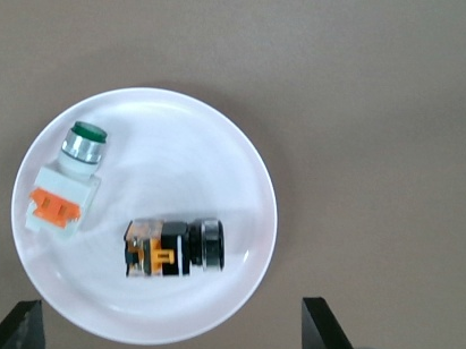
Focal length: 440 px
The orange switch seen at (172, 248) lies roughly 12.6 cm from the fingertips.
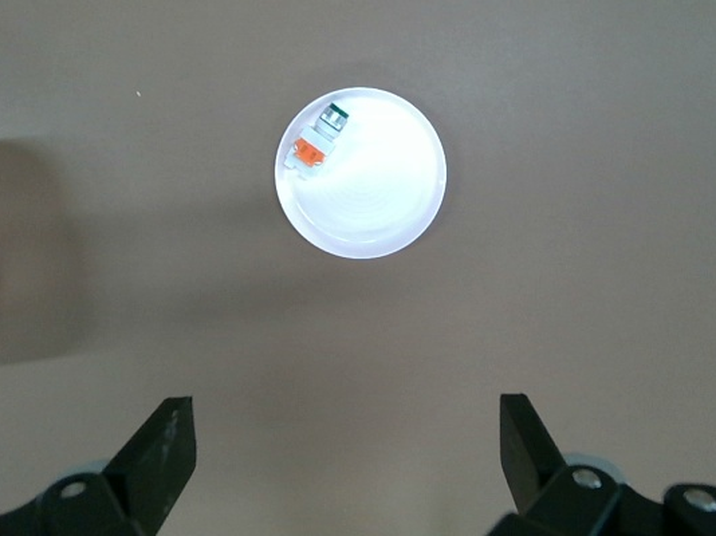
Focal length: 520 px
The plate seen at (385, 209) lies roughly 42.2 cm from the fingertips.
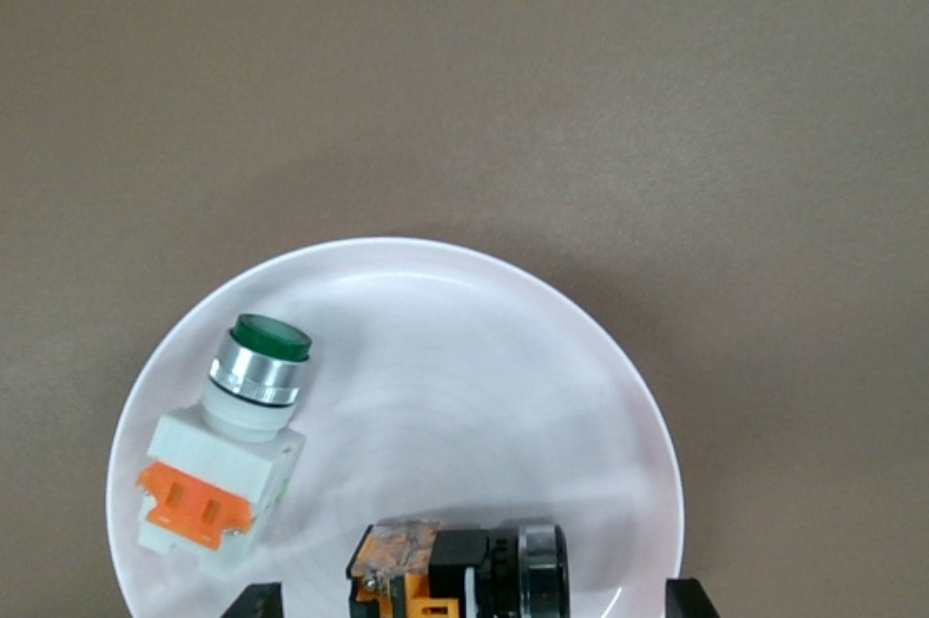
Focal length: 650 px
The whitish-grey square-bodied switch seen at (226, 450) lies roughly 8.7 cm from the fingertips.
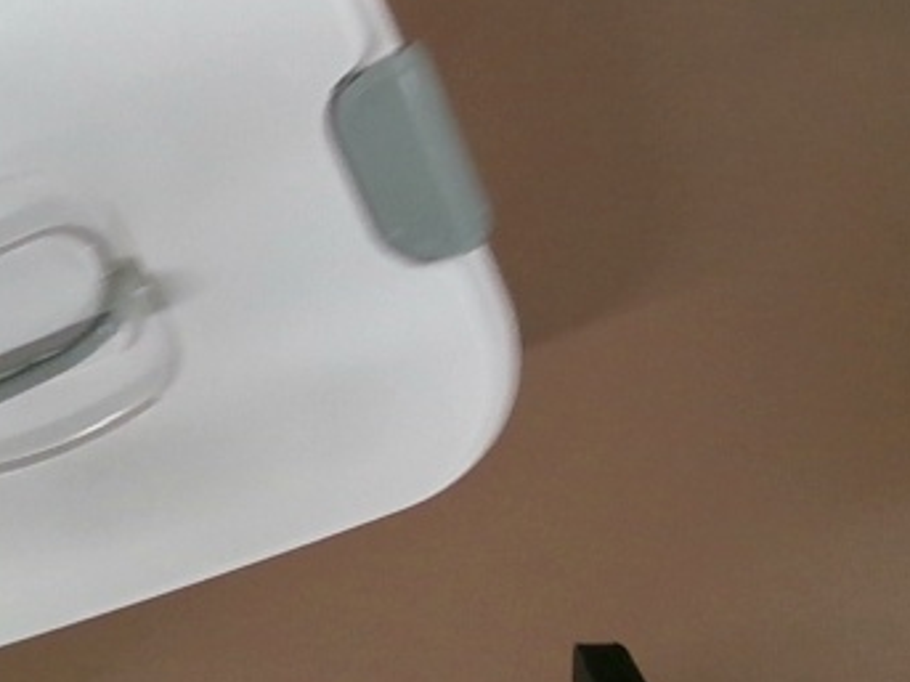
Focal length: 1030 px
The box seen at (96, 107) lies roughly 20.7 cm from the fingertips.
